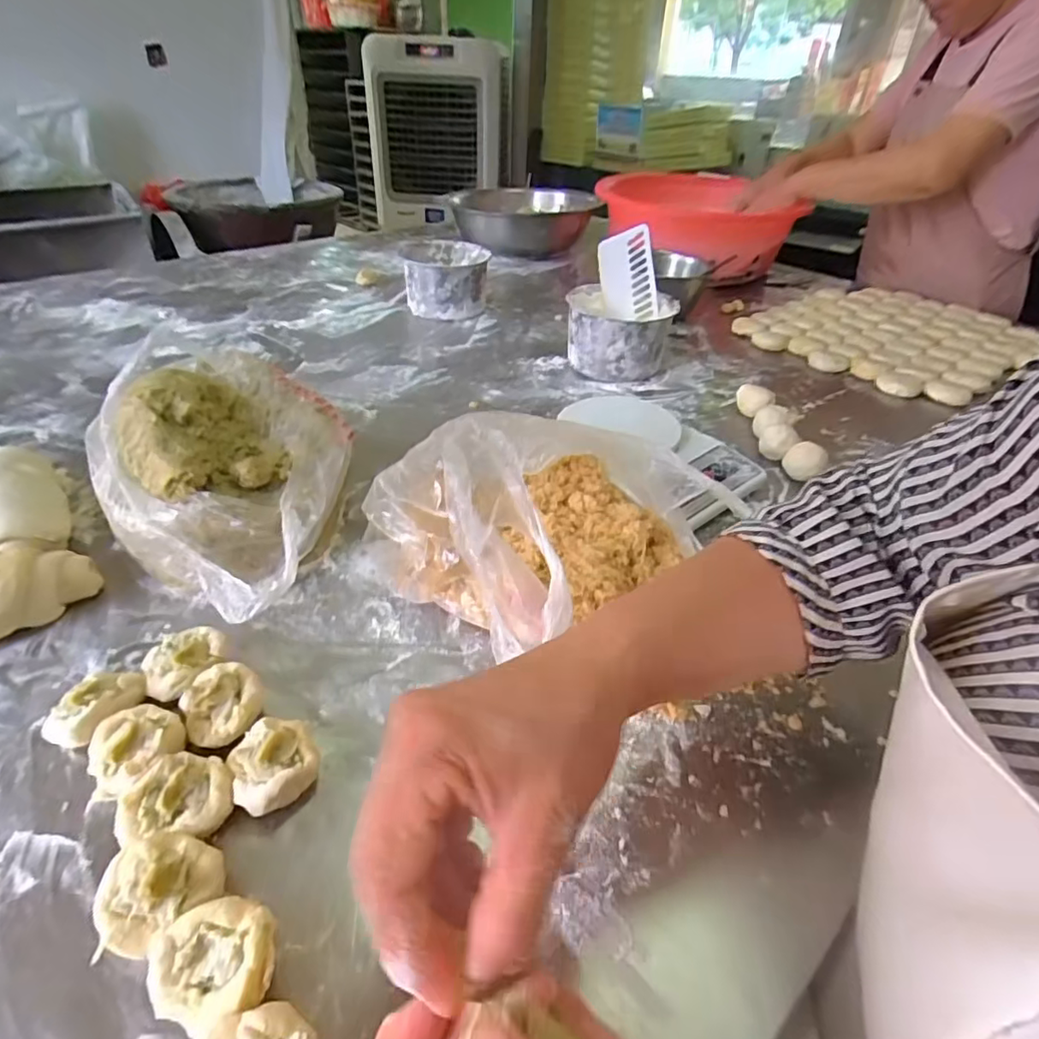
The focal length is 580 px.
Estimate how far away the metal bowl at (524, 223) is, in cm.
124.2
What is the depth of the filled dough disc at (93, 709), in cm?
36.4
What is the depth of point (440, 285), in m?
0.931
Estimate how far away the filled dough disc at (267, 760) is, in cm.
34.1
